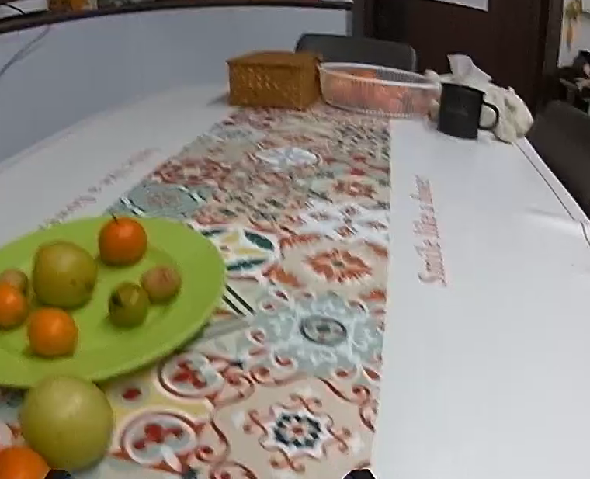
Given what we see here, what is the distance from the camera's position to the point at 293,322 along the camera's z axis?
13.04 inches

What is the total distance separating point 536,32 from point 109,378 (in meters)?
2.50

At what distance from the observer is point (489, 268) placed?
1.404 ft

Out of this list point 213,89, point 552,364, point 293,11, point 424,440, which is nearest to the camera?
point 424,440

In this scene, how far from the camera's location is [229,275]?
0.38m

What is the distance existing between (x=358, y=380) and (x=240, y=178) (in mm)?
347

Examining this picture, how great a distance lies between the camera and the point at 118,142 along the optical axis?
72.0 centimetres

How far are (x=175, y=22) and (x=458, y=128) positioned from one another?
4.977ft

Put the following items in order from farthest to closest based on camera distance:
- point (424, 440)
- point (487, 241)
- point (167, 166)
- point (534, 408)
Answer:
point (167, 166), point (487, 241), point (534, 408), point (424, 440)

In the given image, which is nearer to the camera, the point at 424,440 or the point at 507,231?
the point at 424,440

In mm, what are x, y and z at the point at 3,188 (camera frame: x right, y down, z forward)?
(-387, -88, 565)

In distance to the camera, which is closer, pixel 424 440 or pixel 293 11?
pixel 424 440

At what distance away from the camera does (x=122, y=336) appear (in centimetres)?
29.5

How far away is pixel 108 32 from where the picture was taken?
169.5cm

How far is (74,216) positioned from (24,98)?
3.616 feet

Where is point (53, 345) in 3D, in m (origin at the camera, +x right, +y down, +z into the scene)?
(-0.146, 0.060, 0.259)

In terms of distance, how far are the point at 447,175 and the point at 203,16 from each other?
1.63 meters

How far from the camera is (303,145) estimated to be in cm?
71.5

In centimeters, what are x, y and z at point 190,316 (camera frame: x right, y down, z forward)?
(-6.7, 4.9, 29.8)

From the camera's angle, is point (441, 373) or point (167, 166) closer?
point (441, 373)

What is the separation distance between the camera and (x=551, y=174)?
0.75 m

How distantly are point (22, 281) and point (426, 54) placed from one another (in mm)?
2325

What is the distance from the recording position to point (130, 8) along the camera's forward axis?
182.5 centimetres
